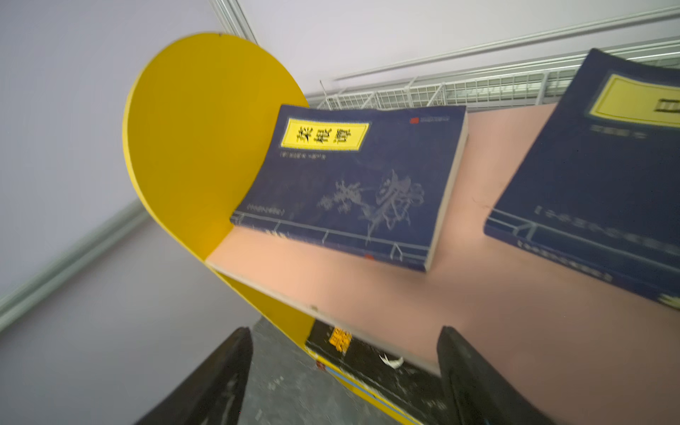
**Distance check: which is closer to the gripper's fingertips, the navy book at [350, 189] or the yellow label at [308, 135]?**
The navy book

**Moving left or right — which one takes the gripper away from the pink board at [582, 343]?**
Left

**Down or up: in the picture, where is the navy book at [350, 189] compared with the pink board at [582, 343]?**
Up

